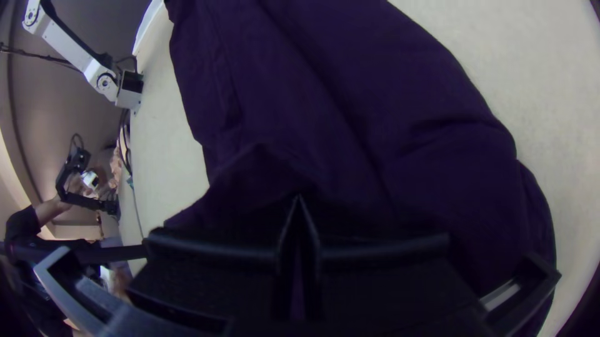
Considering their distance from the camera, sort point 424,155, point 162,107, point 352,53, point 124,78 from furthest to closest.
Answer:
point 124,78 → point 162,107 → point 352,53 → point 424,155

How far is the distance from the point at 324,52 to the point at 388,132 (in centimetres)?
5.8

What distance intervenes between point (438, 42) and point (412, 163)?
0.076 m

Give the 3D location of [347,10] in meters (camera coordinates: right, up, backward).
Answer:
(0.030, 0.085, -0.115)

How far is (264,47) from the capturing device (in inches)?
5.37

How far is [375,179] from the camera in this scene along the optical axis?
0.094m

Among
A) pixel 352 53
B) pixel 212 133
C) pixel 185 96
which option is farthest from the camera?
pixel 185 96

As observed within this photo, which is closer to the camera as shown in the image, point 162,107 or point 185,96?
point 185,96

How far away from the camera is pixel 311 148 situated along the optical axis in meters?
0.112

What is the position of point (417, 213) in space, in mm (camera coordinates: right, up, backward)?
(53, -32, -83)

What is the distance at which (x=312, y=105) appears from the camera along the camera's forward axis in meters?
0.113

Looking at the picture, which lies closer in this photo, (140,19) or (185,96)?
(185,96)

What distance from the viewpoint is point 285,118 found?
12.3 cm

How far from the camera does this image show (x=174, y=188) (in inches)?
9.15

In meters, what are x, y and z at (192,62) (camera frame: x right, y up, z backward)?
(-0.108, 0.082, -0.186)

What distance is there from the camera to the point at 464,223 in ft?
0.229

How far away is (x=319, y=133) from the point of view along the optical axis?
110mm

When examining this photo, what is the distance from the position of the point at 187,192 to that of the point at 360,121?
20.2 centimetres

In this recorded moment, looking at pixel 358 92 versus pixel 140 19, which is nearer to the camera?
pixel 358 92

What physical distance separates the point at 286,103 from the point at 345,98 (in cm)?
3.5

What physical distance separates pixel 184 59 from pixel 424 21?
0.225 meters

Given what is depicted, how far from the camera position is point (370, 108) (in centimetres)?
10.0

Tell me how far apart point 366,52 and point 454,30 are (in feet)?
0.205
